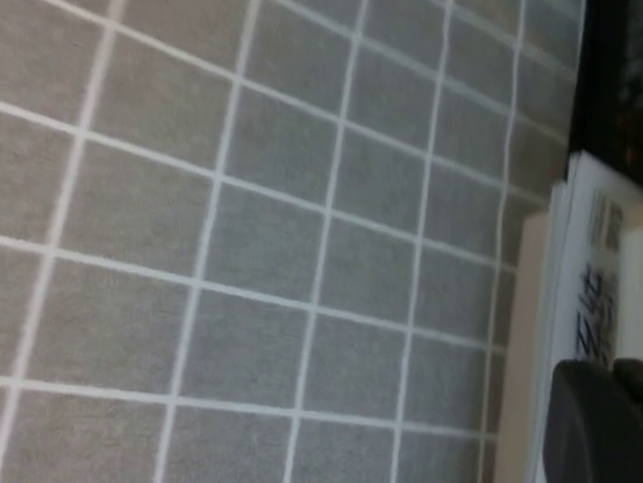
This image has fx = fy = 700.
Estimate how far from the lens point (564, 207) is.
[A] 55.5 cm
[B] 28.2 cm

B

Estimate the real-world distance between point (283, 231) and point (498, 397).
[A] 5.1 cm
[B] 8.0 cm
[C] 19.5 cm
[D] 12.5 cm

D

checking depth order, point (283, 231) or point (113, 460) nearer the camera?
[A] point (283, 231)
[B] point (113, 460)

B

For point (630, 214) and point (113, 290), whose distance to the camera is larger?
[A] point (630, 214)
[B] point (113, 290)

A

